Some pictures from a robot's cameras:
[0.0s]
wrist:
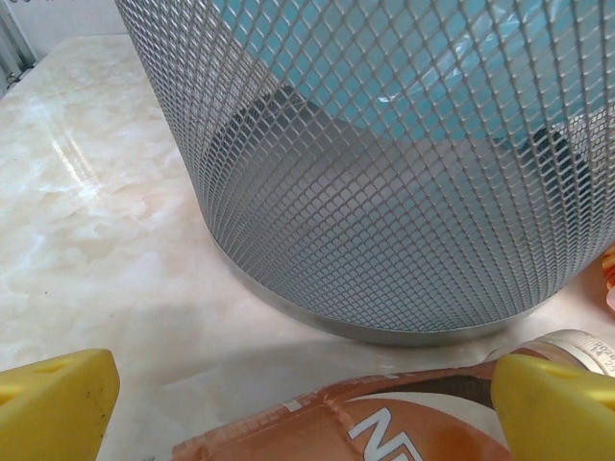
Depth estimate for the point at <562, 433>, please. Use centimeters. ~7.1 centimetres
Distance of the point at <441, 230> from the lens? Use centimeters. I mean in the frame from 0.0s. ~9.7 centimetres
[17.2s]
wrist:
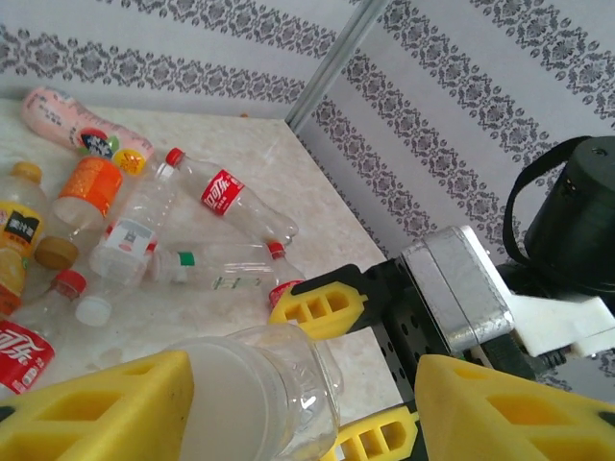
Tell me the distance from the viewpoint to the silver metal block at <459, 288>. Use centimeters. ~13.2 centimetres
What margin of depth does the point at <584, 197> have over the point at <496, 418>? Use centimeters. ~10.1 centimetres
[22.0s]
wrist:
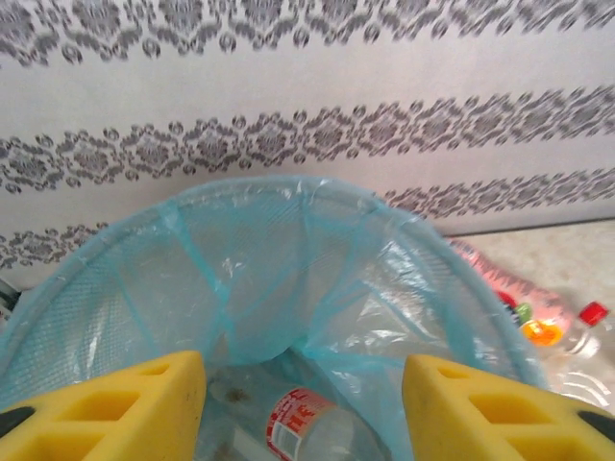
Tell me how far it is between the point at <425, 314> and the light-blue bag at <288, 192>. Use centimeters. ~11.2 centimetres
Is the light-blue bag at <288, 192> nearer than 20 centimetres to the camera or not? no
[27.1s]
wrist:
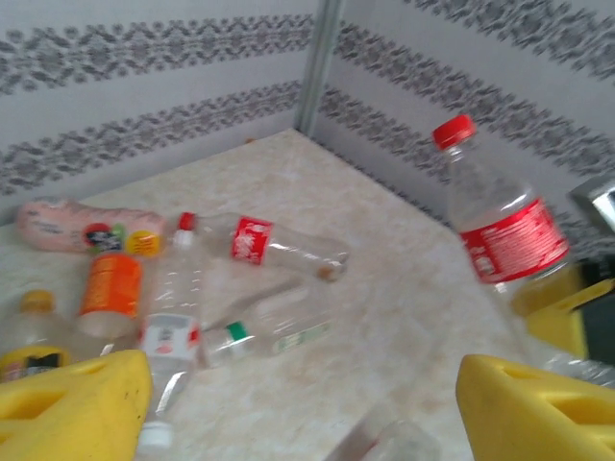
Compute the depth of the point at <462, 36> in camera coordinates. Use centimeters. ~62.7 centimetres
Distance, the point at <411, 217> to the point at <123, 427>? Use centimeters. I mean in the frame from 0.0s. ~13.4 centimetres
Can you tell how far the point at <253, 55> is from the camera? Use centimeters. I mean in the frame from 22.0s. ~31.2 centimetres
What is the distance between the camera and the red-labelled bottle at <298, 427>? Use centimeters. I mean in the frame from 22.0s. ~30.3 centimetres
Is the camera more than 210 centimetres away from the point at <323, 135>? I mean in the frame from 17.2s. no
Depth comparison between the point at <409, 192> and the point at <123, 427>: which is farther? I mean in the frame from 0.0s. the point at <123, 427>
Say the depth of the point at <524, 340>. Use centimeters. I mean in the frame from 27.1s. ~28.9 centimetres
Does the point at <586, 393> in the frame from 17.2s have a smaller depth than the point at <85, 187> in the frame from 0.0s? no
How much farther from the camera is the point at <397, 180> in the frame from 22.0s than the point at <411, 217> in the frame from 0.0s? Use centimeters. 37.3 centimetres
